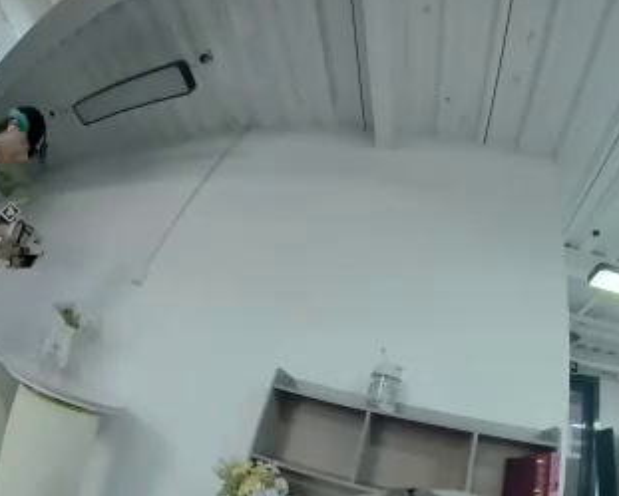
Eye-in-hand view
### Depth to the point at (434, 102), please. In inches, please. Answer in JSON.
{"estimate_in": 63.3}

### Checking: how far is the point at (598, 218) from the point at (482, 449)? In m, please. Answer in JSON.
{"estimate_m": 1.860}

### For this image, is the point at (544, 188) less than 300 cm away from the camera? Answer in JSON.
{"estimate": true}

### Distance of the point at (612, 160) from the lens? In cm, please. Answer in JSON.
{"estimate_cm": 122.9}

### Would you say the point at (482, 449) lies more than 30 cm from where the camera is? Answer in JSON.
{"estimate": true}

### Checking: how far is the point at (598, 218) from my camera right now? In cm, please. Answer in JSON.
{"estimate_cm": 148.2}

